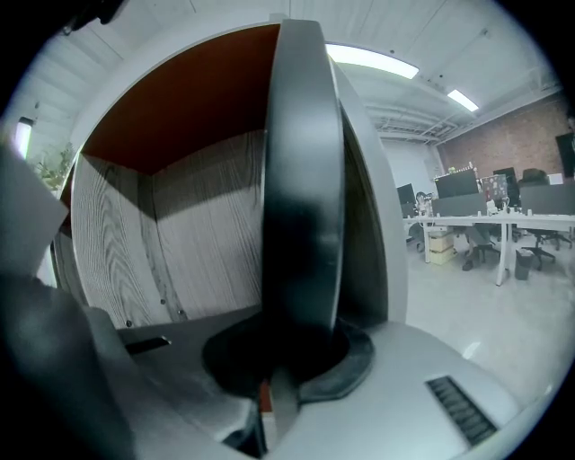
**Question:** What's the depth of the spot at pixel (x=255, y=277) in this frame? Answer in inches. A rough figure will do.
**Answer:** About 7 inches.

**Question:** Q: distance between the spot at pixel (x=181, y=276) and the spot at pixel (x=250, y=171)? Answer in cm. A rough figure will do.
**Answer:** About 19 centimeters.

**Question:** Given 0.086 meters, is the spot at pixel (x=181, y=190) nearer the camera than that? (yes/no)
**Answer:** No.

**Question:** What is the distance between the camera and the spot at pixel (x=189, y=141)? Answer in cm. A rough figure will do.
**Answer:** About 14 centimeters.

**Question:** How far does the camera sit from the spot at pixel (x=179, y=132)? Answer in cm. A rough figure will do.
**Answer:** About 12 centimeters.

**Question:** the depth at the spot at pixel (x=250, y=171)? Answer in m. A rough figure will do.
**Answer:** About 0.17 meters.

